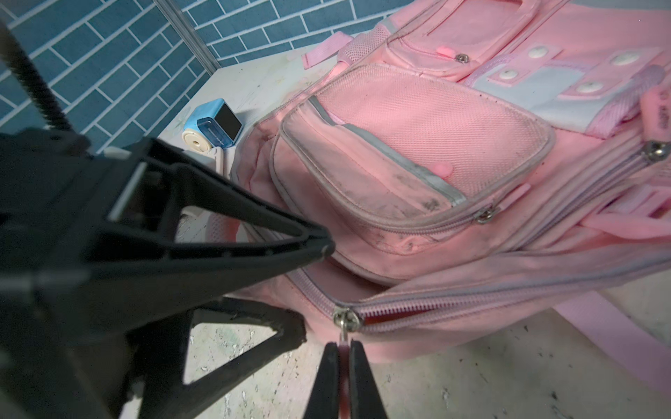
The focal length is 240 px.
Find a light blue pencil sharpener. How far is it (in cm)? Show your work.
Location: (213, 127)
Endpoints: (189, 147), (232, 111)
Span in pixels = √((232 − 189)² + (147 − 111)²) = 56 px
Real span ≈ 10.0 cm
Distance = focal length × real span ÷ span in pixels = 240 × 10.0 ÷ 56 = 42.9 cm
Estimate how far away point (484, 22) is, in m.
0.256
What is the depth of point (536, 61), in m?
0.203
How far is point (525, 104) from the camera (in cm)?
17.9
